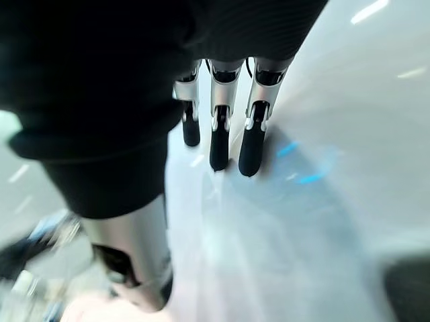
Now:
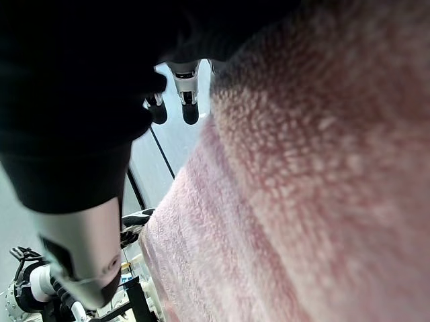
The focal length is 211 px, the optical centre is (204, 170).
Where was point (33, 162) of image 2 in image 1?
on the gripper
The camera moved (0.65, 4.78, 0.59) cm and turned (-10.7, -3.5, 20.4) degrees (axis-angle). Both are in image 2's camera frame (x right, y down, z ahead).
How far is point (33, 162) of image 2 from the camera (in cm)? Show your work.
Match in image 1: it moves with the camera, so can't triangulate
Estimated depth ≈ 5.6 cm
